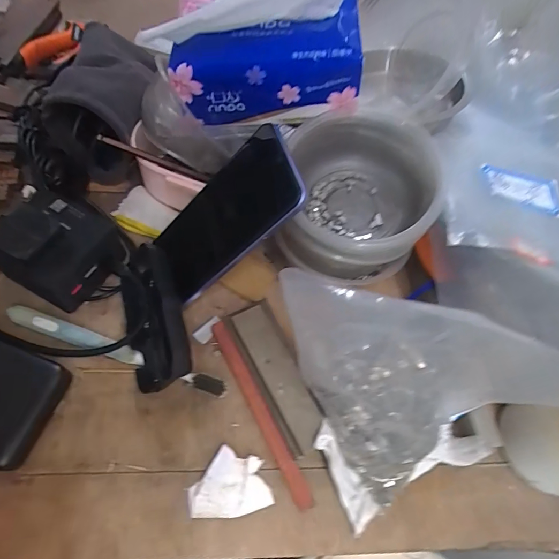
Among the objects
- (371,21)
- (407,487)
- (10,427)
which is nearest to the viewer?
(10,427)

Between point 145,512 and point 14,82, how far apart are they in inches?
17.94

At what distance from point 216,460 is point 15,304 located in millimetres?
205

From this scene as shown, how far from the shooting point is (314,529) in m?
0.266

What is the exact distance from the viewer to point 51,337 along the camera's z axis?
0.299 m

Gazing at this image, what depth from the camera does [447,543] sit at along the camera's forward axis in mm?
275

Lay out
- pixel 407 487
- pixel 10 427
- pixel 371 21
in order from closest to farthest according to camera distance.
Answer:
pixel 10 427 < pixel 407 487 < pixel 371 21

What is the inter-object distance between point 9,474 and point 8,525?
0.030 m

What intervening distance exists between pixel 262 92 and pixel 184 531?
31.3 centimetres

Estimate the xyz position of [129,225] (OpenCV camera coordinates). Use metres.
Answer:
(-0.140, -0.050, 0.358)

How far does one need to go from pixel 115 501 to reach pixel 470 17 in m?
0.512

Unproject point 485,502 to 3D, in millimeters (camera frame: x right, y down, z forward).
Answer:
(147, 160, 289)

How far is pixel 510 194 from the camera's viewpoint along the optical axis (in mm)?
295

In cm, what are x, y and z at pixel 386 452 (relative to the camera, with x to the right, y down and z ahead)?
(6.6, 10.7, 24.6)

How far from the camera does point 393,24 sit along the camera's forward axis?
15.06 inches

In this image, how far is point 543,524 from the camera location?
0.938 ft

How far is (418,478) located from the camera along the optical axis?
0.939 ft

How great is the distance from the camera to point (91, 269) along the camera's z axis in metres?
0.308

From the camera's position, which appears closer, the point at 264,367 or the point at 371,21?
the point at 264,367

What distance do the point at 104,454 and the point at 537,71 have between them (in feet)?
1.551

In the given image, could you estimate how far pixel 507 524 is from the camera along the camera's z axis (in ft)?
0.931

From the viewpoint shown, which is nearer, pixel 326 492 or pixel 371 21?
pixel 326 492

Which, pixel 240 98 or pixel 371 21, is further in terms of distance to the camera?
pixel 371 21
